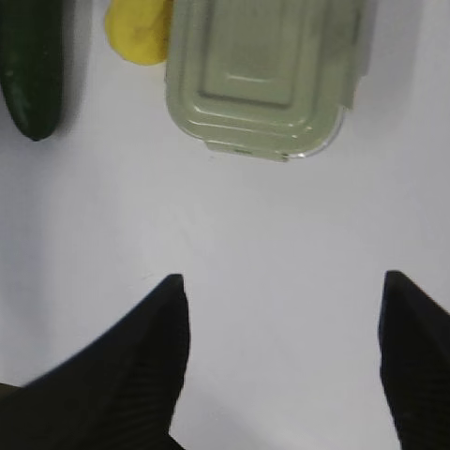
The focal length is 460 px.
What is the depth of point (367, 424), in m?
0.308
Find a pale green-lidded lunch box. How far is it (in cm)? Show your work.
Position in the image: (262, 72)
Opposite edges: (167, 80), (356, 80)
Span in pixels = 356 - 167 = 189 px
Physical span ~ 10.7 cm
Distance = focal length * physical span / span in pixels = 460 * 10.7 / 189 = 26.0 cm
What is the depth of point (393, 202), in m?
0.292
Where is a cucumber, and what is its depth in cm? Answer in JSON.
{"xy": [30, 56], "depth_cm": 31.2}
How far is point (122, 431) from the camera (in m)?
0.072
